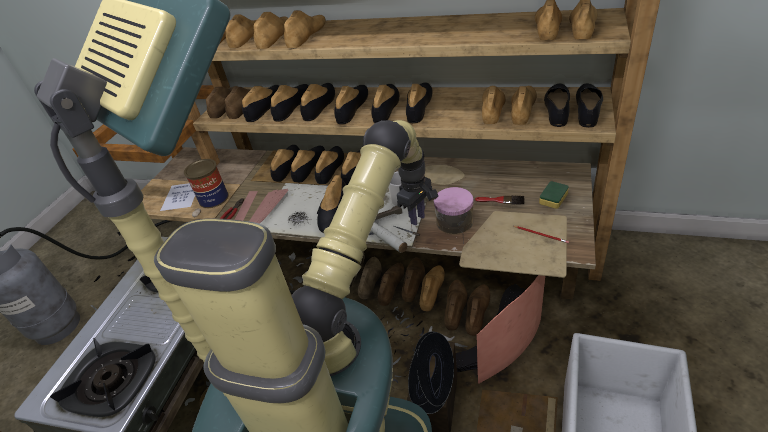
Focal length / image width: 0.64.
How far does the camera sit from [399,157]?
1058 mm

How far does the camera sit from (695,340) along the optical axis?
168.4 cm

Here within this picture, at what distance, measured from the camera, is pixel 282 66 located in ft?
6.70

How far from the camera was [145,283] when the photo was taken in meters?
1.57

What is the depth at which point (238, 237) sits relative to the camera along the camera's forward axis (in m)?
0.63

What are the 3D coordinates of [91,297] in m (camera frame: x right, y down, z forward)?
(-1.307, 0.364, 2.243)

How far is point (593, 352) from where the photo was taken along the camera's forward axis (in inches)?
57.91

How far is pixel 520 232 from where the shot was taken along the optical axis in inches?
61.14

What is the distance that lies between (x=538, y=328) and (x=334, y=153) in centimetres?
99.7

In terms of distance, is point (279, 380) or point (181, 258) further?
point (279, 380)

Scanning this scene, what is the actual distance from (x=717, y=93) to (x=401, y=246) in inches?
46.17

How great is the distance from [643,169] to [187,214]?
1.73 meters

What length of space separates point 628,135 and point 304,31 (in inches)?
42.48

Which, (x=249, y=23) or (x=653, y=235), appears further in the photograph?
(x=653, y=235)

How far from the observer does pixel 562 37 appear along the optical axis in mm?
1439

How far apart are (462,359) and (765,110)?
1.30 meters

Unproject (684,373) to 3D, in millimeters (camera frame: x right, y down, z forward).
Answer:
(791, 415, 1321)

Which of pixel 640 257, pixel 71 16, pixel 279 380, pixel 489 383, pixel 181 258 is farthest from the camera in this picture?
pixel 71 16

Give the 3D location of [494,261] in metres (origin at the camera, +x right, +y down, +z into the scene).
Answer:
(0.325, 0.134, 1.477)

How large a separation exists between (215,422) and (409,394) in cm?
66.6

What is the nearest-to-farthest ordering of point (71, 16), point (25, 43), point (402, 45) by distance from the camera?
point (402, 45) → point (71, 16) → point (25, 43)

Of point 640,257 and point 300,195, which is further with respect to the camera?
point 640,257

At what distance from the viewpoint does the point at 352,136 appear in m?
2.18
